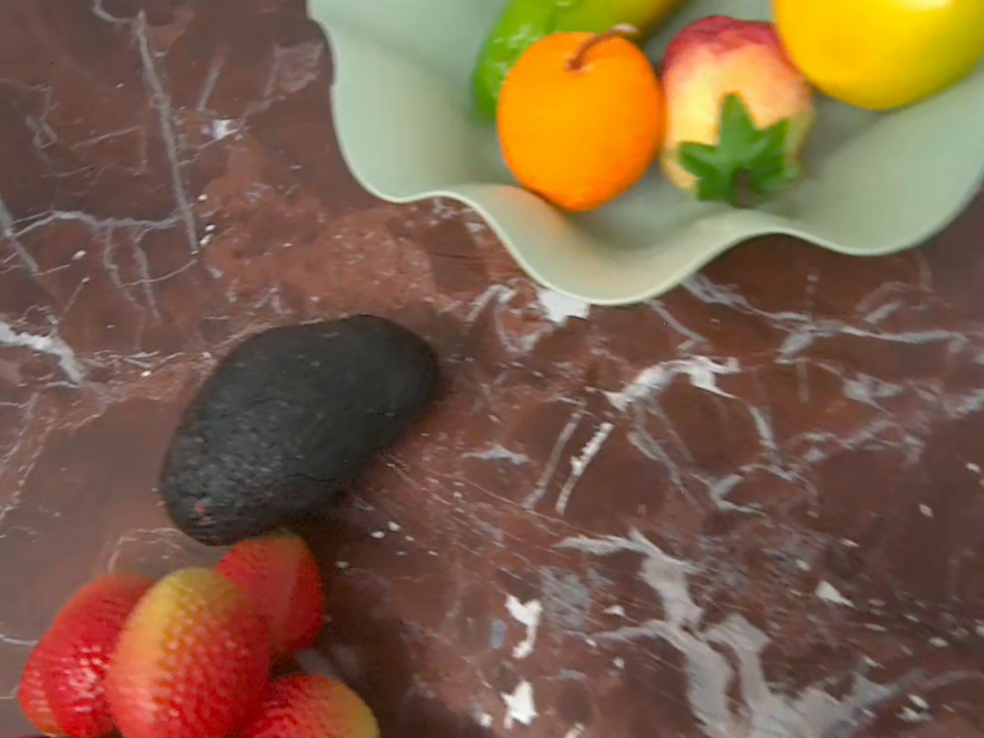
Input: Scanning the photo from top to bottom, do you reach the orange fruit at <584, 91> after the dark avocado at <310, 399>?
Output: No
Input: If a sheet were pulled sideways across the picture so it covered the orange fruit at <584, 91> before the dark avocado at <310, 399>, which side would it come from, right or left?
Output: Right
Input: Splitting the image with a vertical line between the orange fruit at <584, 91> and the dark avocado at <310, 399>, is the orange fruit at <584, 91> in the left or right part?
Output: Right
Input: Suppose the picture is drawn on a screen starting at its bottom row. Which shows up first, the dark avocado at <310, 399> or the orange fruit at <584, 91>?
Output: The dark avocado
